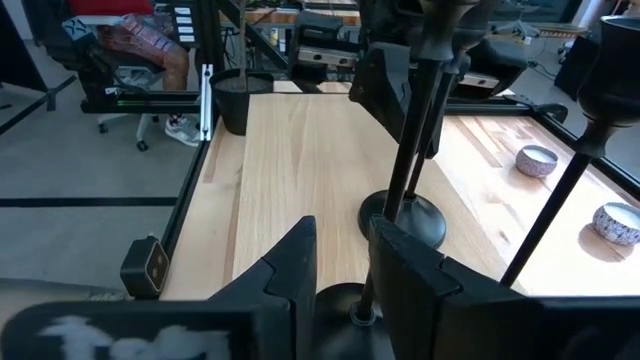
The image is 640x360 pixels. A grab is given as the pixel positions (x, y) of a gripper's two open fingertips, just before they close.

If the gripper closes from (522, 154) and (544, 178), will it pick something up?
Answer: Yes

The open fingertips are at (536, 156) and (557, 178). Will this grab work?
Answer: Yes

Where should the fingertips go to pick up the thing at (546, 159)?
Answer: [[509, 156], [558, 175]]

